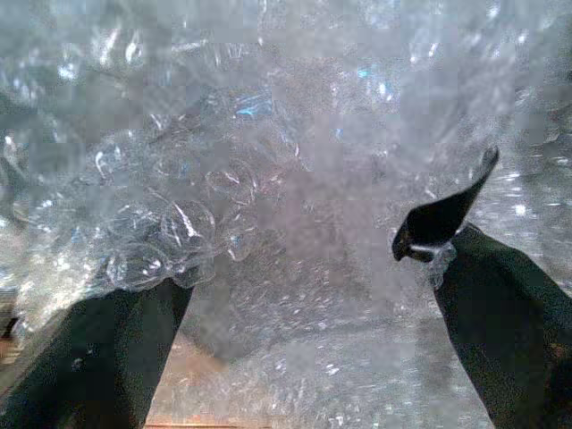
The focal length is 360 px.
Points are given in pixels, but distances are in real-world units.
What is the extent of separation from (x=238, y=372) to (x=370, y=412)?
74 mm

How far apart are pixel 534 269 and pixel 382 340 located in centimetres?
13.5

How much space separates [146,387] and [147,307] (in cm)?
1.5

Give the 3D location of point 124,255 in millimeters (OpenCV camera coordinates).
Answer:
(-33, 9, 74)

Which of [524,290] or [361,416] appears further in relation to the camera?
[361,416]

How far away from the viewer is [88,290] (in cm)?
6.8

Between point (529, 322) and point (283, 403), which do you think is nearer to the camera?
point (529, 322)

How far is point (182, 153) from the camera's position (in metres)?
0.083

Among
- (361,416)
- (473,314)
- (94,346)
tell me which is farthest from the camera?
(361,416)

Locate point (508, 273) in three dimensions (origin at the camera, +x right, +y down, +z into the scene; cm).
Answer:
(4.3, 1.2, 7.0)

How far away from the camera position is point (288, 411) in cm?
19.8

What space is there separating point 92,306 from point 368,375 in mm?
170

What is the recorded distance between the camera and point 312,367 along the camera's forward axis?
0.652 ft

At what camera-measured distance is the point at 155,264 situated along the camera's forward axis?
0.078m

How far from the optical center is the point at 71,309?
6.2 centimetres

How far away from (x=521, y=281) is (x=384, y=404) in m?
0.156

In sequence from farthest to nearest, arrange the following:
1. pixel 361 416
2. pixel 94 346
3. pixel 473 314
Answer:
pixel 361 416 → pixel 473 314 → pixel 94 346

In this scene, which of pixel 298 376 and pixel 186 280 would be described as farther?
pixel 298 376

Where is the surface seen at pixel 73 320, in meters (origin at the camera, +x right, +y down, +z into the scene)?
(-0.035, 0.018, 0.060)

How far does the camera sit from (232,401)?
196 mm

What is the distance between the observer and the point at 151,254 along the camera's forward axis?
78 millimetres

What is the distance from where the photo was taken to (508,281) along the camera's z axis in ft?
0.229

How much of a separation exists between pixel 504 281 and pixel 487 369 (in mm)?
19
